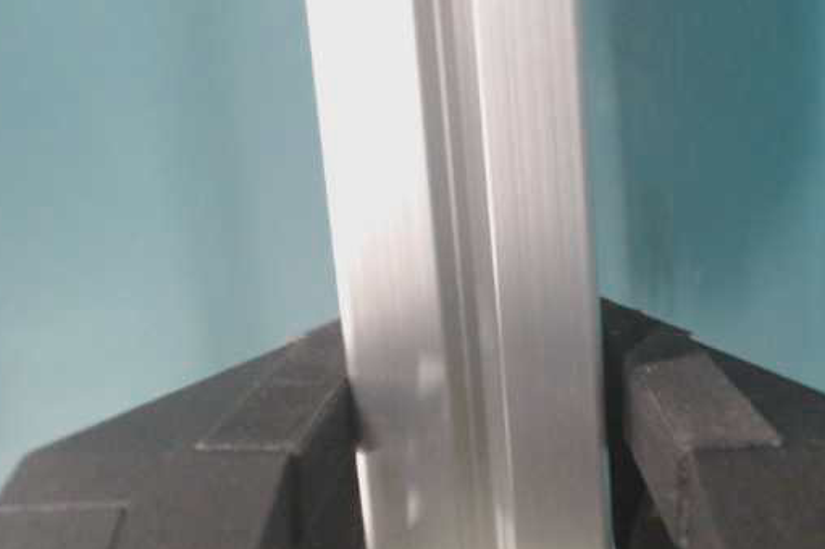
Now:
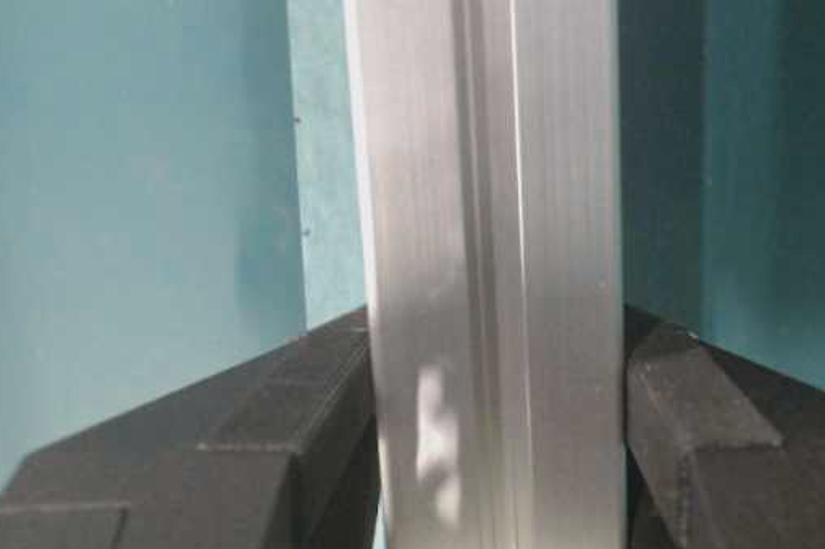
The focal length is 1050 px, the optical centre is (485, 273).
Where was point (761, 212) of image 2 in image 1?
[689, 81]
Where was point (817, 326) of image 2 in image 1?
[731, 151]
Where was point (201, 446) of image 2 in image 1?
on the gripper
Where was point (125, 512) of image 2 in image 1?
on the gripper
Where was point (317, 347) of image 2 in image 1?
on the gripper
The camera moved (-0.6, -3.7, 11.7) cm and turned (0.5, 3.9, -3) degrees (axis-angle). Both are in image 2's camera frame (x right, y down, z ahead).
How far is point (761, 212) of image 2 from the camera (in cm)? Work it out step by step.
In image 1: (689, 81)
Lens distortion: small
Without the rotation = (689, 81) rotated by (-0.5, -3.9, 3) degrees = (625, 101)
Disparity in x = 625 - 761 = -136 px
Pixels from centre = 625 - 485 = 140 px
Depth = (focal length * move right - pixels from centre * move ahead) / disparity = (1050 * (-0.6) - 140 * 11.7) / (-136) = (-630 - 1638) / (-136) = -2268 / (-136) = 16.7 cm
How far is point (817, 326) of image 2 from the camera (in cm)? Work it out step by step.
In image 1: (731, 151)
Lens distortion: small
Without the rotation = (731, 151) rotated by (-0.5, -3.9, 3) degrees = (662, 173)
Disparity in x = 662 - 817 = -155 px
Pixels from centre = 662 - 485 = 177 px
Depth = (focal length * move right - pixels from centre * move ahead) / disparity = (1050 * (-0.6) - 177 * 11.7) / (-155) = (-630 - 2070.9) / (-155) = -2700.9 / (-155) = 17.4 cm
